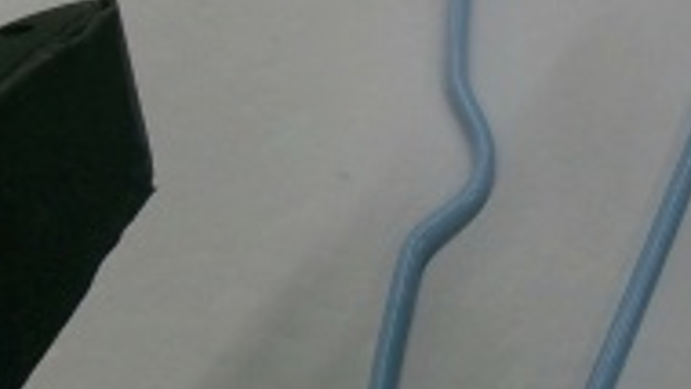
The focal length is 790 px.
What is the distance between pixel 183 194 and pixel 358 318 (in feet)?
0.130

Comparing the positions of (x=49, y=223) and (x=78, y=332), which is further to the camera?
(x=78, y=332)

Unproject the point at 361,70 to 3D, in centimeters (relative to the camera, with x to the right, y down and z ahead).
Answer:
(0.4, -2.5, 16.0)

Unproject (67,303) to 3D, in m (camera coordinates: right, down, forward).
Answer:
(-0.026, 0.010, 0.083)

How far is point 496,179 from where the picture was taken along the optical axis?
0.490ft

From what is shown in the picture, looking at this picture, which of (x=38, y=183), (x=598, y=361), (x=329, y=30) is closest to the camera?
(x=38, y=183)

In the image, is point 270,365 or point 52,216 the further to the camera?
point 270,365

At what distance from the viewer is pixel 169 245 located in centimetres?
14.8

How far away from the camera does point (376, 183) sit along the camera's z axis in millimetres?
151

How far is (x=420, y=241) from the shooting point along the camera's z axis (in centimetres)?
14.5

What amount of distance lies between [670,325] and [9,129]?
0.365 ft

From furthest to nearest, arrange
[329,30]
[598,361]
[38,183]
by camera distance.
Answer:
[329,30] > [598,361] > [38,183]

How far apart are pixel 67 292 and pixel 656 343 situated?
0.323 feet

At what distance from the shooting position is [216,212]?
0.492ft

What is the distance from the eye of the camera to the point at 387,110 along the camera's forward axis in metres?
0.156

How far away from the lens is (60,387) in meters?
0.140

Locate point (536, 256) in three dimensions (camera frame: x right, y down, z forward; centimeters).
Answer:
(3.5, 1.1, 14.3)

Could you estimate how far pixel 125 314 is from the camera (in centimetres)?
14.4

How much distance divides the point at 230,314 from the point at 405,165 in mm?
41

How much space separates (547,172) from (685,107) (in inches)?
1.32

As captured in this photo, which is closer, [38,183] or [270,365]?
[38,183]

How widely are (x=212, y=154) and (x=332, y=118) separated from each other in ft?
0.076

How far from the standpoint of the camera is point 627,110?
0.503 feet
